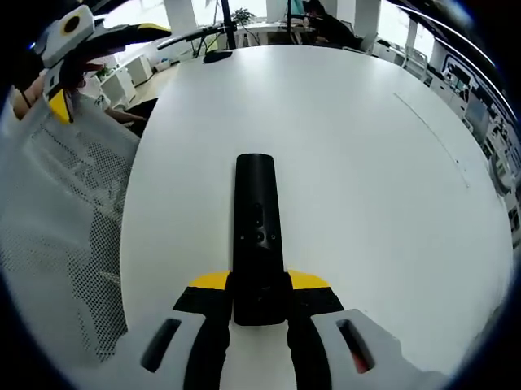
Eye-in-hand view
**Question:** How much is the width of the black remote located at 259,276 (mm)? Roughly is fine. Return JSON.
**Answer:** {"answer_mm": 35}

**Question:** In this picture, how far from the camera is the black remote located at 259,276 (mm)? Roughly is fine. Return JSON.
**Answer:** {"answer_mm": 109}

